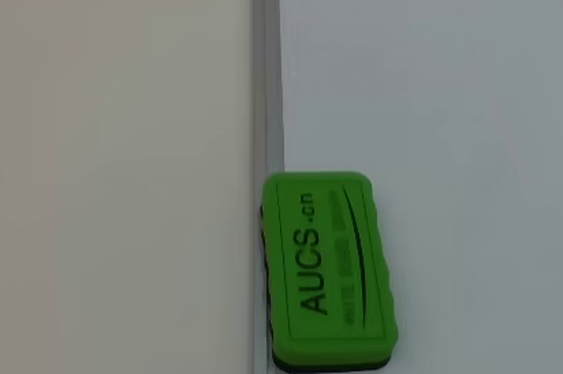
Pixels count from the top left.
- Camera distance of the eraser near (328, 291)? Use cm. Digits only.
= 38.4
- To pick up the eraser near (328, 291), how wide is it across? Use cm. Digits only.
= 5.8
